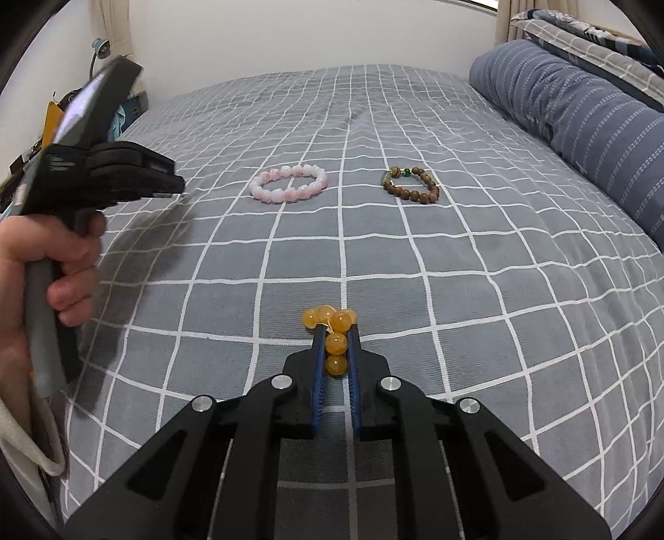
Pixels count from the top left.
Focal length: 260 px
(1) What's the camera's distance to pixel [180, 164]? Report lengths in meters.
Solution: 0.331
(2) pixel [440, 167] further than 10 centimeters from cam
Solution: Yep.
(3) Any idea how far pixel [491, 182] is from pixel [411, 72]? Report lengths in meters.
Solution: 0.791
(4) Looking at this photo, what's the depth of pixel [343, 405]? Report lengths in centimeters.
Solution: 10.5
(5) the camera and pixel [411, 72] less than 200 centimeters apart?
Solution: Yep.
